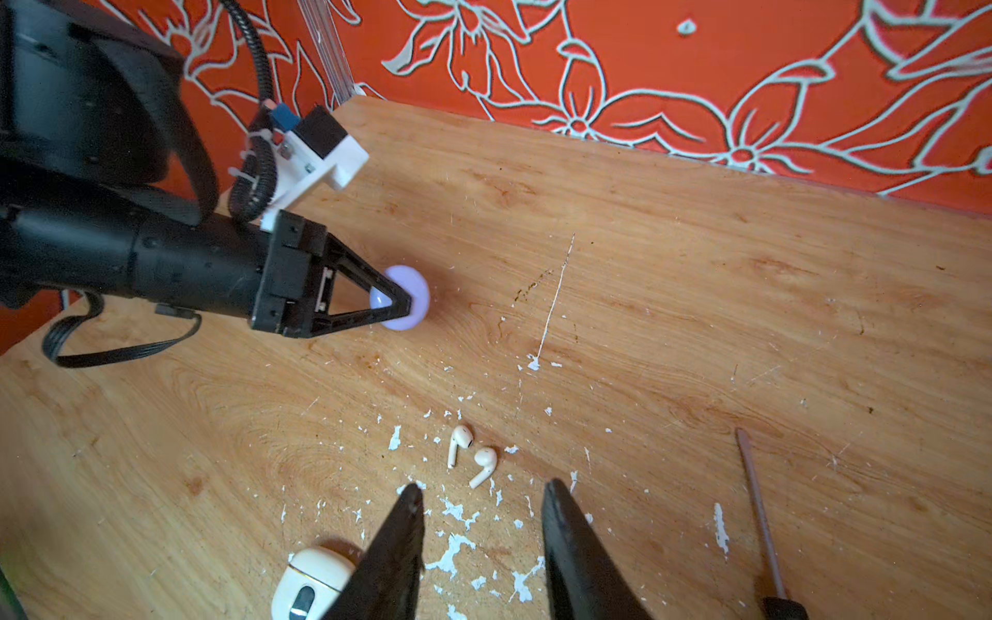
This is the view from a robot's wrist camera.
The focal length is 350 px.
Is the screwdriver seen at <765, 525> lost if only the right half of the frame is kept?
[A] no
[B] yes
A
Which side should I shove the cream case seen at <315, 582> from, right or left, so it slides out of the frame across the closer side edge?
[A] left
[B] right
B
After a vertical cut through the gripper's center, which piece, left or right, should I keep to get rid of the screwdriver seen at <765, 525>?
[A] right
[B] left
B
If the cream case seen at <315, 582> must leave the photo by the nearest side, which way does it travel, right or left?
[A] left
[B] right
A
